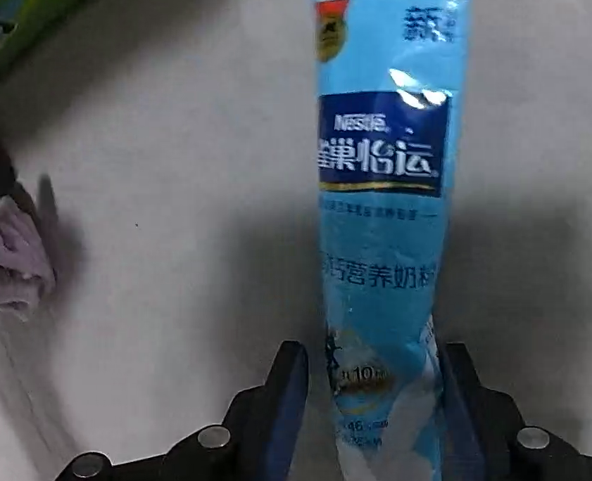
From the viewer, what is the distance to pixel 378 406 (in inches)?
4.27

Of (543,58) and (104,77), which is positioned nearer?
(543,58)

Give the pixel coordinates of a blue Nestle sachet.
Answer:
(386, 203)

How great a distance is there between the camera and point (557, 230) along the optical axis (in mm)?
110

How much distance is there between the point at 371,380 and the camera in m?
0.107

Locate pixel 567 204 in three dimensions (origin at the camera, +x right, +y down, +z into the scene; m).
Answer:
(0.078, -0.011, 0.108)

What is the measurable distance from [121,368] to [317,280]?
11.5 cm

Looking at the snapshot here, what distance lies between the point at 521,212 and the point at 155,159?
12.9 cm

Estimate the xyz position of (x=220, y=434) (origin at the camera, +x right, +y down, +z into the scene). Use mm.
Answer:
(-16, 39, 81)

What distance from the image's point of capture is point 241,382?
16.4cm

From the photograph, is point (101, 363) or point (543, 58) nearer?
point (543, 58)

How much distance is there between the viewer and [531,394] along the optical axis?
12.2cm

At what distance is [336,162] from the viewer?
97mm

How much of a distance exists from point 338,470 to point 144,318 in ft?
0.333

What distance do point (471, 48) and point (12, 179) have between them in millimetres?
202

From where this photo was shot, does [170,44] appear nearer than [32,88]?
Yes

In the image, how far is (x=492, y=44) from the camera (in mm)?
107

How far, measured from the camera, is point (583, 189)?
0.105 metres
